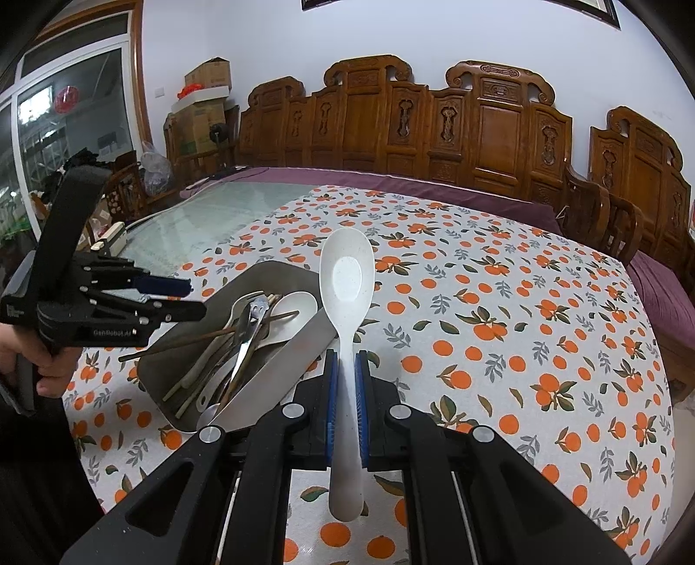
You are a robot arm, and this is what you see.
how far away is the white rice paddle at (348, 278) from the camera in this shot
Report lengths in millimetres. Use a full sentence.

Relative to the camera, the white rice paddle at (348, 278) sits at a depth of 153mm.

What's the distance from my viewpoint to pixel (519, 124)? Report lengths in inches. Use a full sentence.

From the lens, pixel (519, 124) is about 31.9in away.

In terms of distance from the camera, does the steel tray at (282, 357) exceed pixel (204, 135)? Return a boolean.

False

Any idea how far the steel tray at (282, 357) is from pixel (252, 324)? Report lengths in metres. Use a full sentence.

Pixel (252, 324) lies at a distance from the steel tray at (282, 357) of about 0.061m.

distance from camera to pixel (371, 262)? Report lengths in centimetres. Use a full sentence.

The range from the camera to pixel (371, 262) is 15.3cm.

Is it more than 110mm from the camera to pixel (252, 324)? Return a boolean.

True

